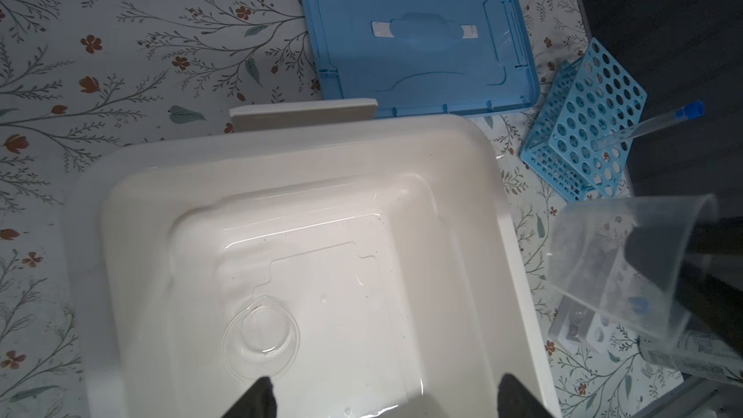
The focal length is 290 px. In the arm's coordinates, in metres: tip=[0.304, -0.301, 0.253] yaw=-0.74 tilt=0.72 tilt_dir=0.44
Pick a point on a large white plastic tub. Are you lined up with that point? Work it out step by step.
Large white plastic tub: at (354, 222)
Where the gripper would land if lowered vertically: (312, 318)
Offset right in the image ≈ 0.045 m
Offset up in the image ≈ 0.101 m
Image right, in the arm's axes = (cos(yaw), sin(yaw)) = (cos(-0.74), sin(-0.74)) = (0.738, -0.674)
Image up, in the arm's axes = (-sin(yaw), cos(yaw)) = (0.674, 0.738)
Move = offset right · image right + offset up · image up = 0.045 · (0.738, -0.674) + 0.101 · (0.674, 0.738) = (0.101, 0.044) m
New position = tip + move = (0.304, -0.301) + (0.101, 0.044) = (0.405, -0.257) m
Length of the move = √(0.101² + 0.044²) = 0.110 m
Lined up (within 0.02 m)? 0.110 ≥ 0.02, so no
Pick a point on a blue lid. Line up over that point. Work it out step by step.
Blue lid: at (418, 33)
Where the gripper would land if lowered vertically: (312, 318)
Offset right in the image ≈ 0.127 m
Offset up in the image ≈ 0.350 m
Image right, in the arm's axes = (cos(yaw), sin(yaw)) = (cos(-0.74), sin(-0.74)) = (0.738, -0.674)
Image up, in the arm's axes = (-sin(yaw), cos(yaw)) = (0.674, 0.738)
Move = offset right · image right + offset up · image up = 0.127 · (0.738, -0.674) + 0.350 · (0.674, 0.738) = (0.330, 0.173) m
New position = tip + move = (0.304, -0.301) + (0.330, 0.173) = (0.634, -0.128) m
Length of the move = √(0.330² + 0.173²) = 0.373 m
Lined up to begin with (within 0.02 m)? 0.373 ≥ 0.02, so no
